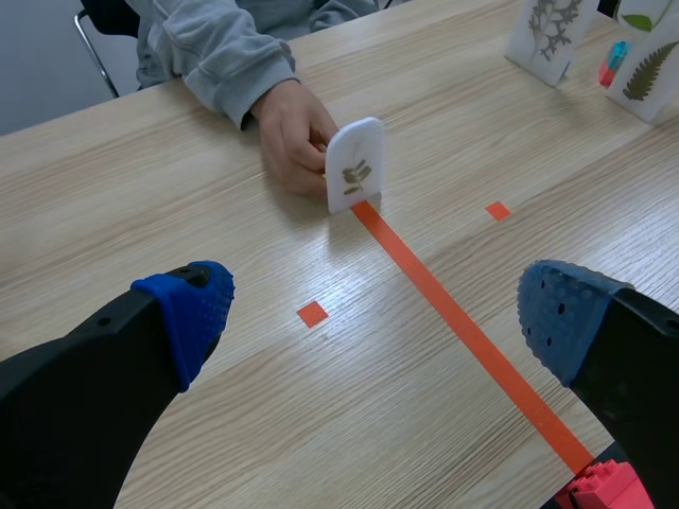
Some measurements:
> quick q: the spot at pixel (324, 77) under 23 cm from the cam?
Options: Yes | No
No
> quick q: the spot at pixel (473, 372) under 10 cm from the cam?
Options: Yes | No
No
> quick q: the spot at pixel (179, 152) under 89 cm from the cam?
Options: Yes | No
Yes
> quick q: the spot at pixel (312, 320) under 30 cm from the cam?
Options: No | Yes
No
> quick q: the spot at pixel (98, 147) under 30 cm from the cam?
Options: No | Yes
No
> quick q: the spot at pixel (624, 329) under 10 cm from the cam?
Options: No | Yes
Yes
